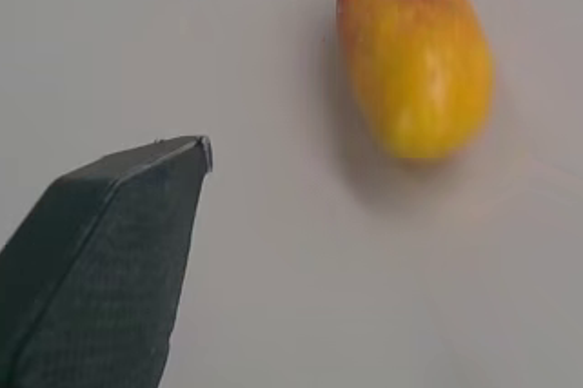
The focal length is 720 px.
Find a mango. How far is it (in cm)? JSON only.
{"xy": [415, 48], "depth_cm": 24.0}
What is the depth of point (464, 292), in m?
0.225
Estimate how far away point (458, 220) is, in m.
0.247
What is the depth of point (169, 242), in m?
0.086
